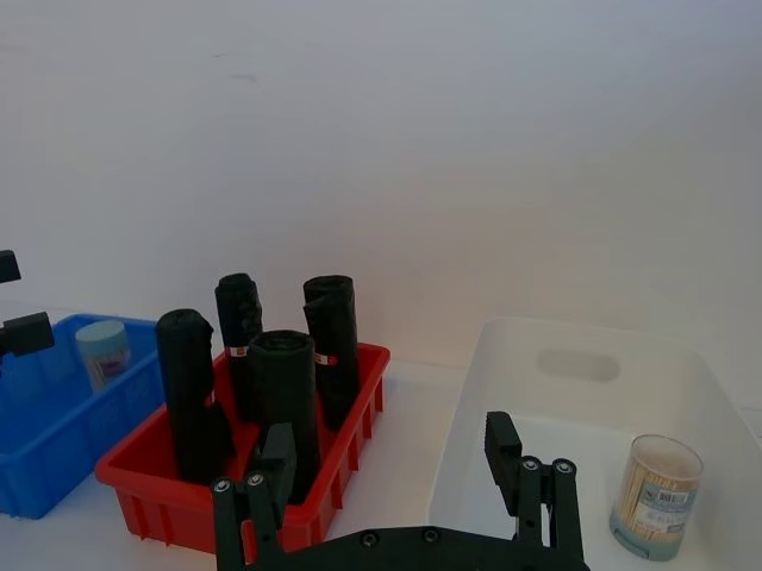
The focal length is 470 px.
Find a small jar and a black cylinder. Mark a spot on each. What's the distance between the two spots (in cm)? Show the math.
Small jar: pixel (101, 342), depth ≈ 51.3 cm
Black cylinder: pixel (281, 356), depth ≈ 32.3 cm
Offset in the image plane ≈ 23.9 cm
Depth offset = 51.3 - 32.3 = 19.0 cm
Total distance = √(offset in the image plane² + depth offset²) = √(23.9² + 19.0²) = 30.5 cm
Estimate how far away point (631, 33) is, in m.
0.423
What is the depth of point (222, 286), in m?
0.454
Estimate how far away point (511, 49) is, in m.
0.456
